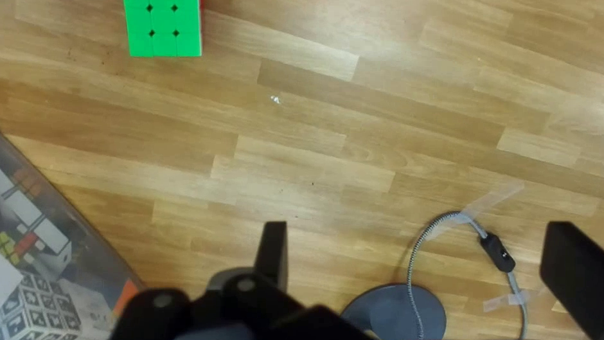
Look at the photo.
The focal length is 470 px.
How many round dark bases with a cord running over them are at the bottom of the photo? There is one round dark base with a cord running over it.
Tell me the distance from the camera to the cube near (163, 20). Around 38.1 centimetres.
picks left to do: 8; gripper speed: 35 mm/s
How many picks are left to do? There are 8 picks left to do.
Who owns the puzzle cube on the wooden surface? The photo can't show who owns the puzzle cube.
Would the spot at pixel (462, 333) be more than 30 centimetres from the camera in this shot? (yes/no) Yes.
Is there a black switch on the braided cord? Yes, the braided cord has a black switch on it.
